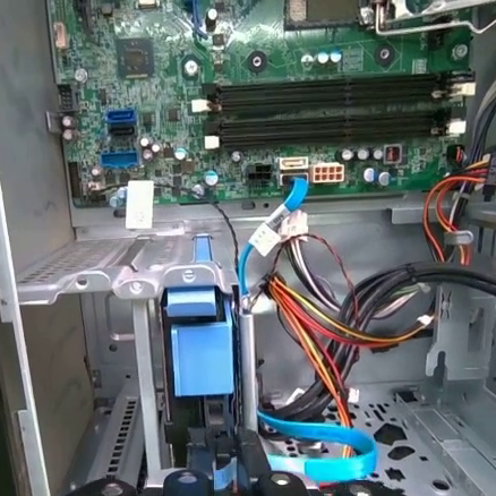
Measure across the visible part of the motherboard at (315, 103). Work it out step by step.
Physical span ≈ 23.7 cm
Opposite edges: (60, 103), (463, 103)
Span in the image = 463 - 60 = 403 px
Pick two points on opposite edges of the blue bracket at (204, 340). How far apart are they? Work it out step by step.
Physical span ≈ 2.1 cm
Opposite edges: (172, 342), (233, 339)
Span in the image = √((233 - 172)² + (342 - 339)²) = 61 px
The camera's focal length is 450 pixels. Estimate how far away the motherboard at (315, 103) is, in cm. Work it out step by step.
Depth = focal length · physical span / span in the image = 450 · 23.7 / 403 = 26.5 cm
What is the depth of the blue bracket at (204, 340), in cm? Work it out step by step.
Depth = focal length · physical span / span in the image = 450 · 2.1 / 61 = 15.5 cm
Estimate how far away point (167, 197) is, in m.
0.284
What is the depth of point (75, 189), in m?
0.279
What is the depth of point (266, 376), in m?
0.325
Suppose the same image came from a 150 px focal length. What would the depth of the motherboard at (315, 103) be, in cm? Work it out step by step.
Depth = focal length · physical span / span in the image = 150 · 23.7 / 403 = 8.8 cm
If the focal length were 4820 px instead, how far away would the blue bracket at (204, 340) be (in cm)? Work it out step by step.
Depth = focal length · physical span / span in the image = 4820 · 2.1 / 61 = 165.9 cm
